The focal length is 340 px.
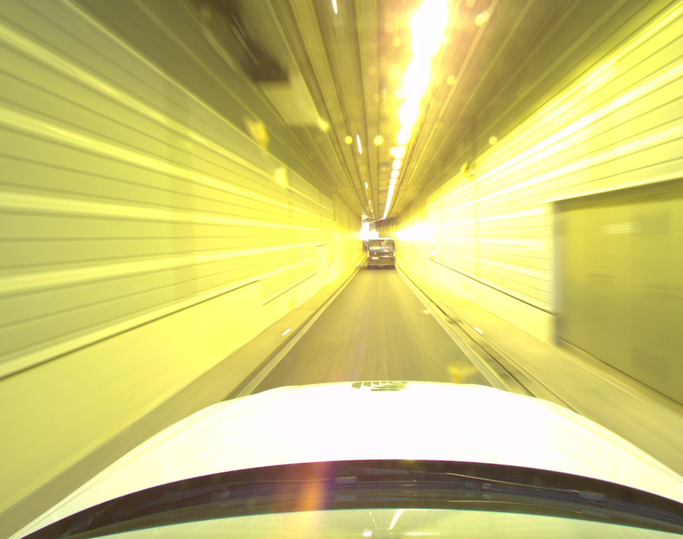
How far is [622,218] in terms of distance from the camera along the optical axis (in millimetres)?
3509

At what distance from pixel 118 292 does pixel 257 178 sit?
3951mm

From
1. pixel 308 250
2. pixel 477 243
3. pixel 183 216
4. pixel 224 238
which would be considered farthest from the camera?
pixel 308 250

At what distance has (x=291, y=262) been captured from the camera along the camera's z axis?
9.10 m

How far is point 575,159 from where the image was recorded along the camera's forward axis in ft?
13.5

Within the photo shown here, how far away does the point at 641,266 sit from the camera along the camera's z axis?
3278 mm

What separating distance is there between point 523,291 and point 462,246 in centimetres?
438

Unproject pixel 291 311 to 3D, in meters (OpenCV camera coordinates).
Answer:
(-1.23, 1.03, 8.96)

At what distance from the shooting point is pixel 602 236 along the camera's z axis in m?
3.82

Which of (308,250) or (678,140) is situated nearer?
(678,140)

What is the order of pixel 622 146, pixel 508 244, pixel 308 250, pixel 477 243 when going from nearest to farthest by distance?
pixel 622 146 → pixel 508 244 → pixel 477 243 → pixel 308 250

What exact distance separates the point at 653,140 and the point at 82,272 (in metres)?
5.00

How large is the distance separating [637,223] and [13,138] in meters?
5.16

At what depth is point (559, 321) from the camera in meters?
5.01

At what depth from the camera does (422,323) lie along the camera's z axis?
7.22m

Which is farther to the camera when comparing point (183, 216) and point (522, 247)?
point (522, 247)

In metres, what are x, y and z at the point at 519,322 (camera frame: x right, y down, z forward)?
(3.34, 0.97, 6.19)

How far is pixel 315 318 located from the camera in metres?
8.20

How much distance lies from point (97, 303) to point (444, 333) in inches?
204

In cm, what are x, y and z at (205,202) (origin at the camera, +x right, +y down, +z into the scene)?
(-178, -89, 474)

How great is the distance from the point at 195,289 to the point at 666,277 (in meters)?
5.07

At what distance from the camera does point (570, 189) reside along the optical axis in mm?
4274

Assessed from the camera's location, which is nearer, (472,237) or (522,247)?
(522,247)
